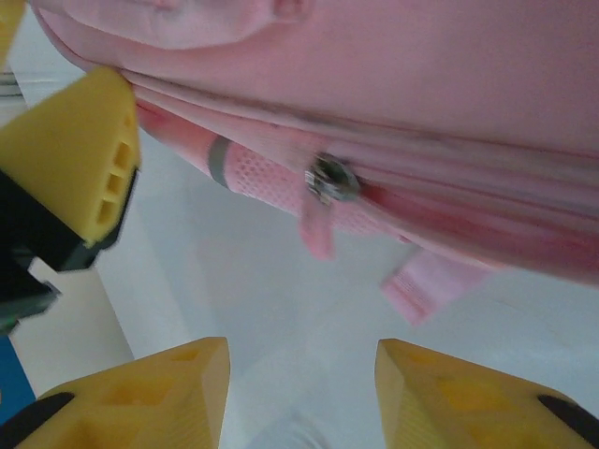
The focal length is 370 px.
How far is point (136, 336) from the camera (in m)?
0.537
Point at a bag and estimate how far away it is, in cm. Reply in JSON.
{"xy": [489, 178], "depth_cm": 7.8}
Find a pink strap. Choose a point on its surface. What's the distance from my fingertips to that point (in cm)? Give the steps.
Where the fingertips would meet: pixel (302, 355), depth ≈ 9.4 cm
Pink strap: pixel (433, 280), depth ≈ 17.0 cm
Ahead = object depth − fingertip depth = 17.0 − 9.4 = 7.6 cm
Right of the fingertips ≈ 6.2 cm
Down from the fingertips ≈ -0.8 cm
Straight-line distance = √(ahead² + right² + down²) = √(7.6² + 6.2² + (-0.8)²) = 9.8 cm
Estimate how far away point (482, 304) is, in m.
0.157
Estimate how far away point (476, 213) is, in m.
0.085
